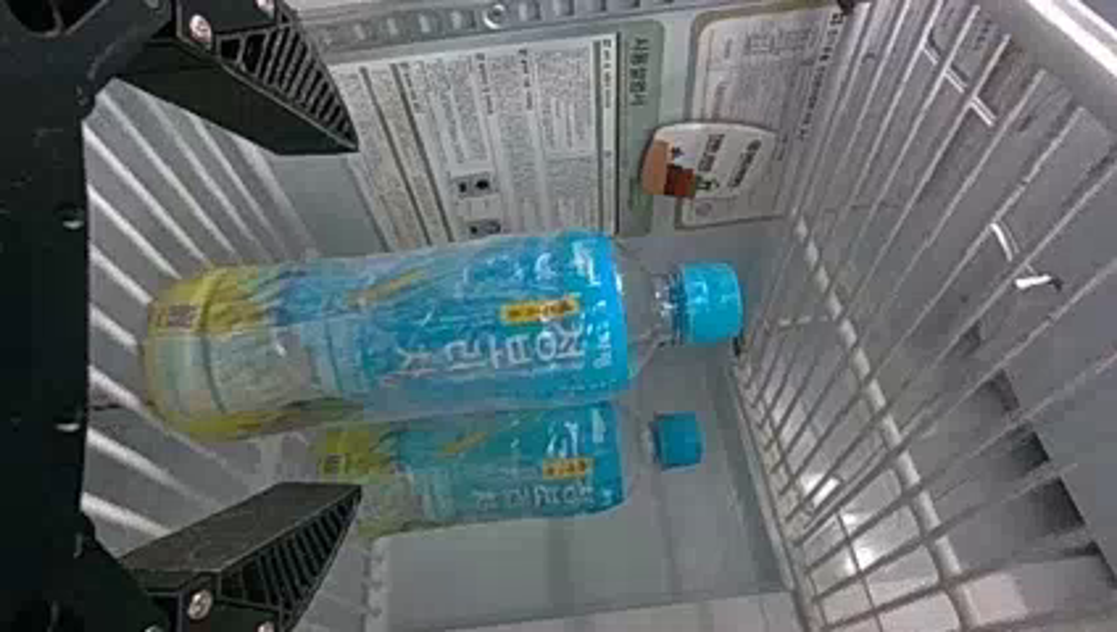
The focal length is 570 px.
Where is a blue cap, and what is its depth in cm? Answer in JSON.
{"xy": [675, 430], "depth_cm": 30.2}
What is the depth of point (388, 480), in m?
0.287
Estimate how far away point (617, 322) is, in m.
0.194
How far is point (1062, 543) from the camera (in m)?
0.169
